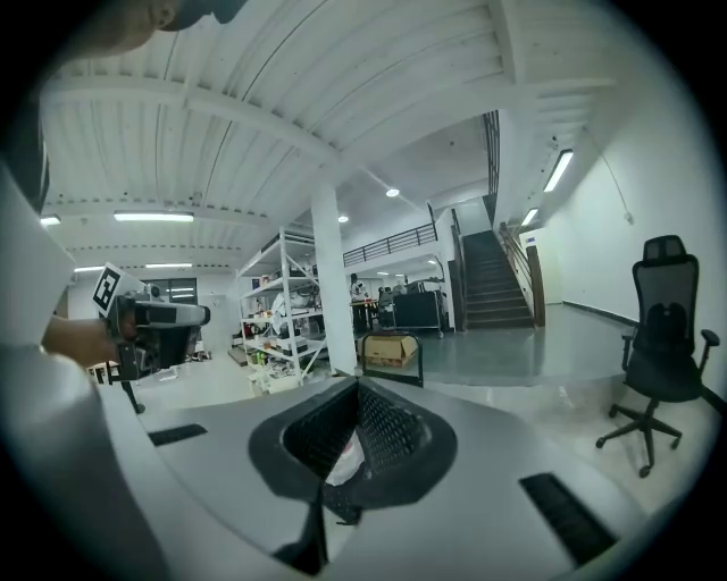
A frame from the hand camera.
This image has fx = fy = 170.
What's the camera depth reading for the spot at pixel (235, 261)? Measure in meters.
4.84 meters

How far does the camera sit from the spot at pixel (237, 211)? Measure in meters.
2.47 meters

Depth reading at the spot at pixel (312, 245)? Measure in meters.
2.03 meters

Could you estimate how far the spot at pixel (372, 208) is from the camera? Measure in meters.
7.25 meters

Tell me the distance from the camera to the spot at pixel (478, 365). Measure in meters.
1.46 meters

